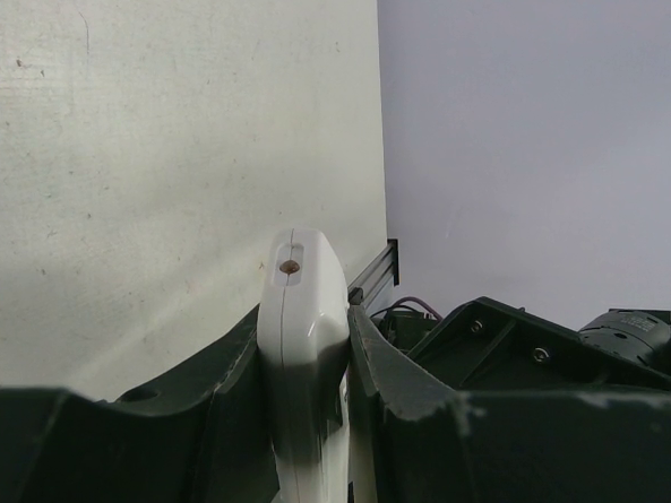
Question: How much is the distance from the surface at (x=622, y=282) to the surface at (x=612, y=285) in centimetres?
Answer: 1.5 centimeters

Question: I'd like to know which is nearer the camera: the surface at (x=621, y=127) or the surface at (x=289, y=474).
Answer: The surface at (x=289, y=474)

Question: Can you measure the surface at (x=481, y=224) to the surface at (x=621, y=127) in centimetres?
Answer: 24.6 centimeters

Question: Looking at this photo, what's the depth of the surface at (x=80, y=374) in centimetres?
Answer: 24.3 centimeters

Question: Depth-wise, which is further back, the surface at (x=481, y=224) or the surface at (x=97, y=60)?
Answer: The surface at (x=481, y=224)

Question: What's the distance to the surface at (x=612, y=285) from the camera position in centimetres?
Answer: 73.2 centimeters

